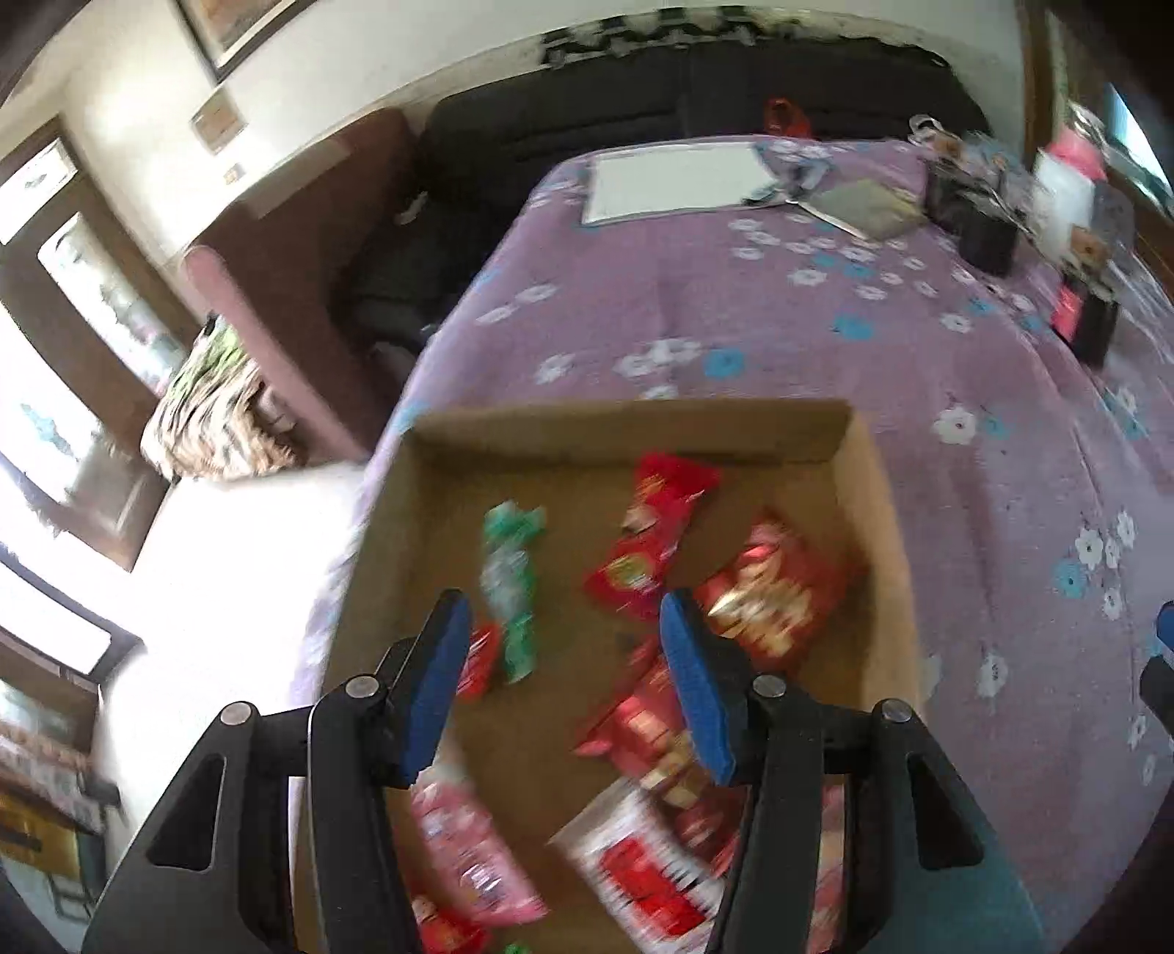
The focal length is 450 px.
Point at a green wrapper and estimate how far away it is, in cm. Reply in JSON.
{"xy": [507, 577], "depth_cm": 16.7}
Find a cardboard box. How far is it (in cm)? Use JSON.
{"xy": [805, 459], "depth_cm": 17.1}
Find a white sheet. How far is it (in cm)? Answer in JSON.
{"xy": [679, 177], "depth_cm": 36.8}
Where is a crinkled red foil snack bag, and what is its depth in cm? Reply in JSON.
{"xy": [670, 485], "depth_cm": 17.5}
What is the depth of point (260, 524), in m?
1.41
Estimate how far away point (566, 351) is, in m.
0.26
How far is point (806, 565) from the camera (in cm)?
13.7
